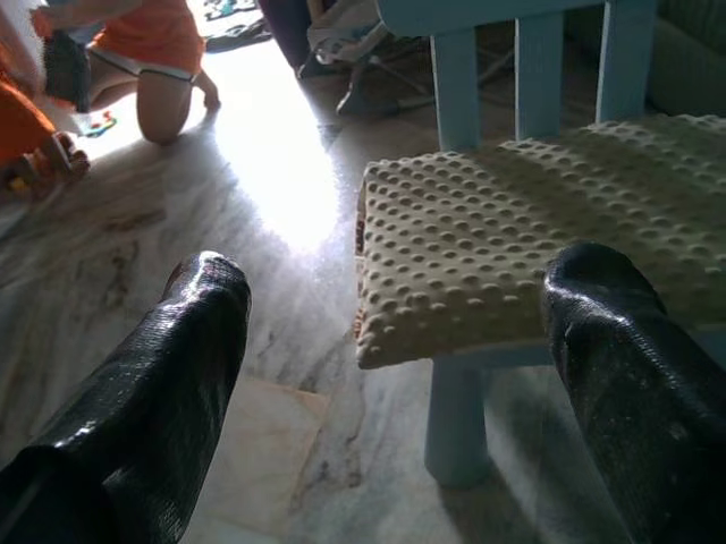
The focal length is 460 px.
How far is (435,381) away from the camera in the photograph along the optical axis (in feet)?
1.627

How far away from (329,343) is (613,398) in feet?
2.528

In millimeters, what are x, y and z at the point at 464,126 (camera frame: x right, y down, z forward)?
(114, -176, 556)

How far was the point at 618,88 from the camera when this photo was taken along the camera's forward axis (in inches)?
20.65

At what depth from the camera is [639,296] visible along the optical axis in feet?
0.273

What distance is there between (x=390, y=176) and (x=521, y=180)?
144mm

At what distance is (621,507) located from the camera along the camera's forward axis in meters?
0.074

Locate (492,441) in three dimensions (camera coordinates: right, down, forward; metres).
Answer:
(0.175, 0.242, 0.659)

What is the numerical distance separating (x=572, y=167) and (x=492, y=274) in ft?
0.577

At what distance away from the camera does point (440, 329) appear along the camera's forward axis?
373 millimetres

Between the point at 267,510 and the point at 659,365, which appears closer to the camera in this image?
the point at 659,365

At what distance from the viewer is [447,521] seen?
23.45 inches

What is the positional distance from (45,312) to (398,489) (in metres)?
0.879

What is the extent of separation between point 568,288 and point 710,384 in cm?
3.3

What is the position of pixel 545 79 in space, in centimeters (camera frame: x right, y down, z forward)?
(20.1, -22.1, 52.9)

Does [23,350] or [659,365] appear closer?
[659,365]

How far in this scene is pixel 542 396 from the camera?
69.0 cm

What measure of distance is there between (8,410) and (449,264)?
89.8 centimetres

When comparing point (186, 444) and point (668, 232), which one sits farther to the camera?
point (668, 232)

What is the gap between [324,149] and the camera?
1292mm

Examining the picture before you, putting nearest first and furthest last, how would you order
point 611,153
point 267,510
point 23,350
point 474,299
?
point 474,299 < point 611,153 < point 267,510 < point 23,350

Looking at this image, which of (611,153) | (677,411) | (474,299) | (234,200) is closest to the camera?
(677,411)

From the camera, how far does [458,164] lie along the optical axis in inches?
20.58
